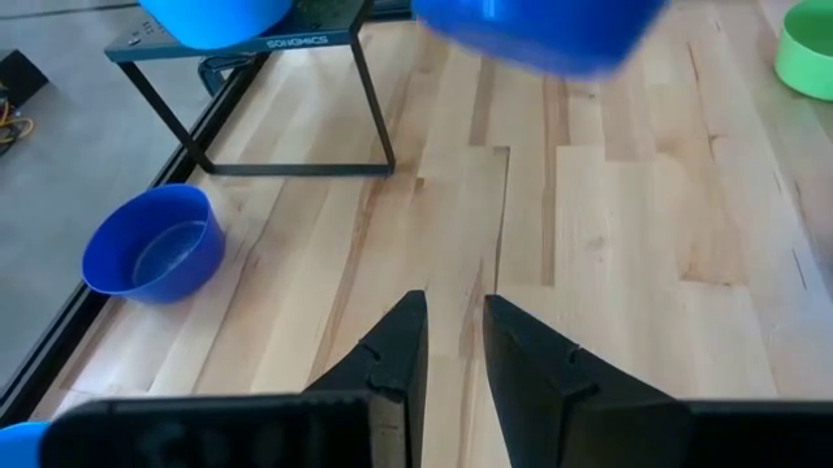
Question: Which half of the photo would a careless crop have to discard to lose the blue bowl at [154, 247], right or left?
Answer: Left.

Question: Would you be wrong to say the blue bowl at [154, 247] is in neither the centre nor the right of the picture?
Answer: No.

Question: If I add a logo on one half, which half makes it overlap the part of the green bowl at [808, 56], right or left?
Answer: Right.

